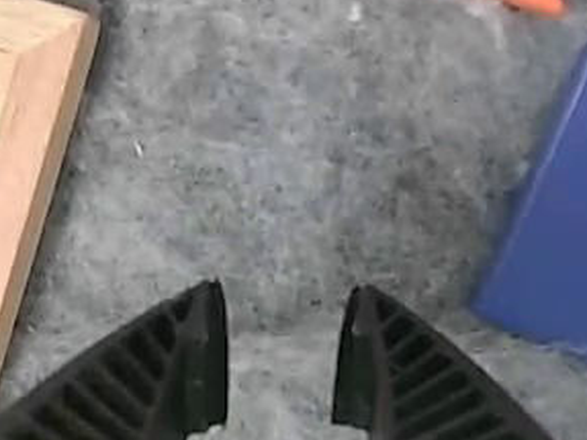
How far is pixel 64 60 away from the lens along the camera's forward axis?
153 mm

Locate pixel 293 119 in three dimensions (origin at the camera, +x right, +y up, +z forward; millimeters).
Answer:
(0, 17, 160)

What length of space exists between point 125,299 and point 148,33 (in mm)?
47

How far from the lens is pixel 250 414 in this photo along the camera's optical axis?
16.3 cm

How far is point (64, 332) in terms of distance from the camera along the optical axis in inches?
6.53

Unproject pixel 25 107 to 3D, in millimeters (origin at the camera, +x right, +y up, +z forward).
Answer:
(-45, 19, 155)

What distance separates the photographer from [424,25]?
0.514ft

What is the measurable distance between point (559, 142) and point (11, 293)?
0.310ft

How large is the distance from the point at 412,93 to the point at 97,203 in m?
0.059

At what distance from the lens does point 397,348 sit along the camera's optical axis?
0.117m

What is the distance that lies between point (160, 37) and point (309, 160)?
0.112ft

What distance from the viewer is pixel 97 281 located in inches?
6.49

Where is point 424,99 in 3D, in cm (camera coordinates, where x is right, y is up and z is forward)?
(2.2, 2.1, 15.8)

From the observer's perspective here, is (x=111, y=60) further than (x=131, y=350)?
Yes

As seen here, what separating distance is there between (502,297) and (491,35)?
44 mm

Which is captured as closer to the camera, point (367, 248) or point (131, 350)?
point (131, 350)

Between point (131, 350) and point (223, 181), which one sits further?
point (223, 181)

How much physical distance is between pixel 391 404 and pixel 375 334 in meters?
0.013

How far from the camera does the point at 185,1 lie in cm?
16.0

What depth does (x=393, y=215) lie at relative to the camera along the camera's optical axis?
0.159 meters

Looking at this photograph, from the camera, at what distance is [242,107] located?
16.0 centimetres
